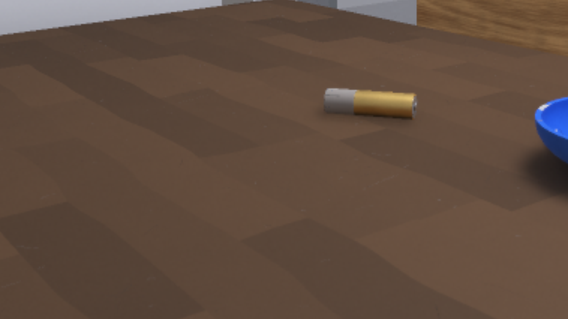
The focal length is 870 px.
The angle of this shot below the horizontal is 20 degrees.
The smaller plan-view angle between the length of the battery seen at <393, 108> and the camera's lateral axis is 20 degrees.
